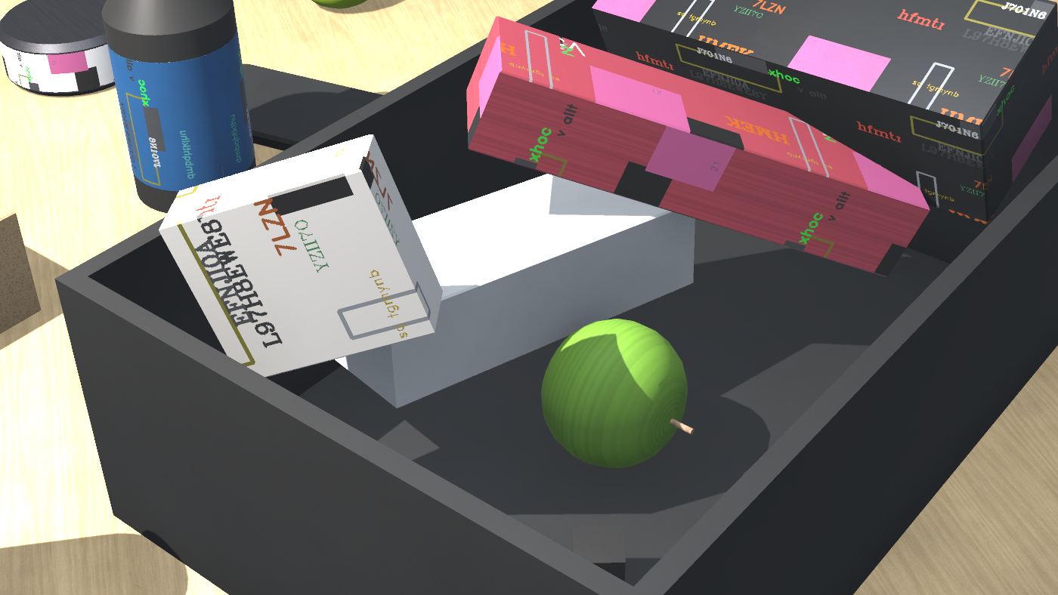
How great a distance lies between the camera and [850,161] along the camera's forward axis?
0.632 meters

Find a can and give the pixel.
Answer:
(57, 47)

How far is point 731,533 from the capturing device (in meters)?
0.436

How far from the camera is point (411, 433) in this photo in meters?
0.642

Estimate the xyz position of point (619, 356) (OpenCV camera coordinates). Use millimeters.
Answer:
(36, 24, 588)

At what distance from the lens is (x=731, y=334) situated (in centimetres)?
69.6

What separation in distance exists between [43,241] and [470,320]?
0.989ft

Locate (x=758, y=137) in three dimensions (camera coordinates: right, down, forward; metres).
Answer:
(0.096, -0.067, 0.616)

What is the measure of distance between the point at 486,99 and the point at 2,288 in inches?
10.51

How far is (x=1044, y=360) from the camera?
68.1 centimetres

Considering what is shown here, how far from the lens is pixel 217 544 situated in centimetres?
55.6

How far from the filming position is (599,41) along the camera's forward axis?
752mm

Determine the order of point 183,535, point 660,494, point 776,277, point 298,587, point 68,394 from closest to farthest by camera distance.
point 298,587
point 183,535
point 660,494
point 68,394
point 776,277

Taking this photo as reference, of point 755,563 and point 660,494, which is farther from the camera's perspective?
point 660,494

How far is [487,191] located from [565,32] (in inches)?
3.43

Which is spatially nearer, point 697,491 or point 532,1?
point 697,491

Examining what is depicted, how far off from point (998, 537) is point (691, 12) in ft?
0.850

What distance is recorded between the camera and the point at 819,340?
2.267 feet
